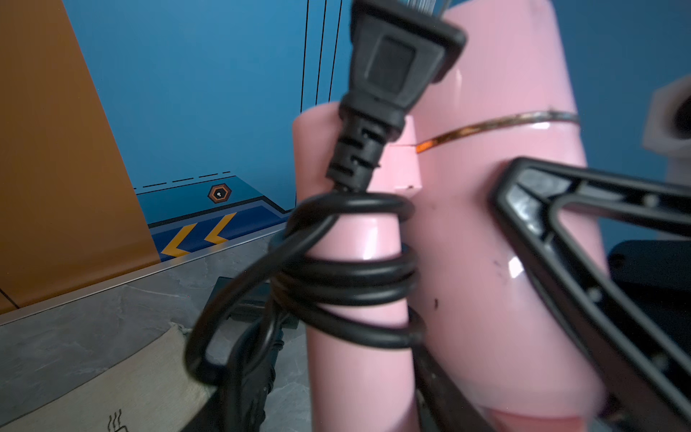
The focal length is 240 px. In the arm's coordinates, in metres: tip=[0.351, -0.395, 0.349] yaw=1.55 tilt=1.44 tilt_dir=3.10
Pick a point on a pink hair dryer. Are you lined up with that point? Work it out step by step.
Pink hair dryer: at (516, 302)
Going straight down, the gripper lands at: (338, 349)
Error right in the picture ≈ 0.035 m
Error up in the picture ≈ -0.011 m (as if seen from straight overhead; perspective puts the point's pixel above the landing spot)
Picture right, in the arm's axes = (cos(yaw), sin(yaw)) = (cos(1.55), sin(1.55)) = (0.021, 1.000)
Picture up, in the arm's axes = (-sin(yaw), cos(yaw)) = (-1.000, 0.021)
Move = error right × picture right + error up × picture up = 0.035 × (0.021, 1.000) + (-0.011) × (-1.000, 0.021) = (0.012, 0.035) m
Target = tip + move = (0.351, -0.395) + (0.012, 0.035) = (0.363, -0.360) m
Length of the move = √(0.012² + 0.035²) = 0.037 m
Lined up (within 0.02 m)? 0.037 ≥ 0.02, so no
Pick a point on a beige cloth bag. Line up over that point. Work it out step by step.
Beige cloth bag: at (145, 396)
Going straight down, the gripper lands at: (338, 349)
Error right in the picture ≈ -0.203 m
Error up in the picture ≈ 0.086 m (as if seen from straight overhead; perspective puts the point's pixel below the landing spot)
Picture right, in the arm's axes = (cos(yaw), sin(yaw)) = (cos(1.55), sin(1.55)) = (0.021, 1.000)
Picture up, in the arm's axes = (-sin(yaw), cos(yaw)) = (-1.000, 0.021)
Move = error right × picture right + error up × picture up = -0.203 × (0.021, 1.000) + 0.086 × (-1.000, 0.021) = (-0.090, -0.201) m
Target = tip + move = (0.351, -0.395) + (-0.090, -0.201) = (0.261, -0.596) m
Length of the move = √((-0.090)² + (-0.201)²) = 0.220 m
Lined up to begin with (within 0.02 m)? 0.220 ≥ 0.02, so no
